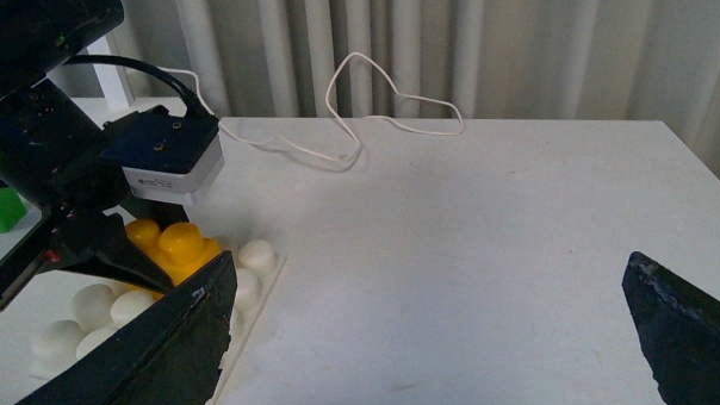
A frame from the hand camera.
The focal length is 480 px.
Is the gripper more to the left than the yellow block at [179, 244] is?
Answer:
Nope.
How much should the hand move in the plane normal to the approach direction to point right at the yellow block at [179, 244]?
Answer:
Left 136 mm / down 128 mm.
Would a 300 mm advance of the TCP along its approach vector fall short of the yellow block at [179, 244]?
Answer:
Nope.
